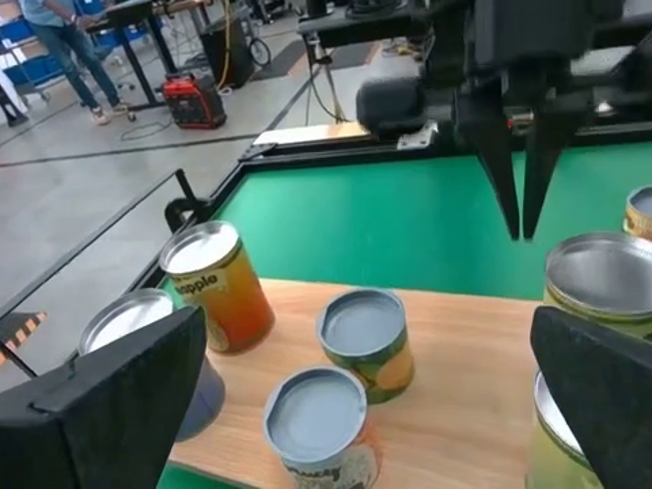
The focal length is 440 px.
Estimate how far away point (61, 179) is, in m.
3.565
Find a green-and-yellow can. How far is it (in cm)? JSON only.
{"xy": [616, 276], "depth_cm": 23.7}
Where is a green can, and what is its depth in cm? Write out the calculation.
Pixel: (361, 321)
Edges: (350, 291), (386, 399)
Span in pixels = sqrt((386 - 350)^2 + (399 - 291)^2) = 114 px
Actual span ≈ 8.2 cm
Depth = focal length * actual span / span in pixels = 440 * 8.2 / 114 = 31.6 cm
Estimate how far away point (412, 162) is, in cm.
68.5
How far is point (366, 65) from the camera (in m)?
3.818
